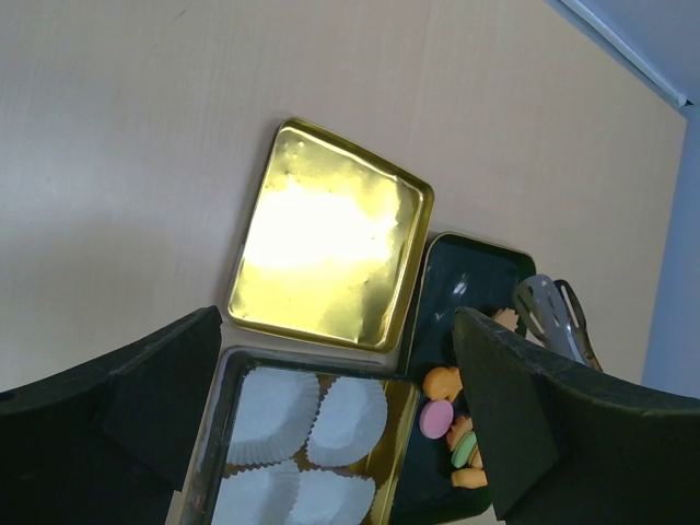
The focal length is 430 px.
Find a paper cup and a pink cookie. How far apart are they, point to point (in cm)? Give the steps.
Paper cup: pixel (348, 427), depth ≈ 39.8 cm
Pink cookie: pixel (439, 412), depth ≈ 46.0 cm
Difference in the image plane ≈ 9.8 cm
Depth difference = 46.0 − 39.8 = 6.2 cm
Straight-line distance = √(difference in the image plane² + depth difference²) = √(9.8² + 6.2²) = 11.6 cm
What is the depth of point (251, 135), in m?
0.335
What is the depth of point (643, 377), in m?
0.742
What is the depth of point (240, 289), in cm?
34.2
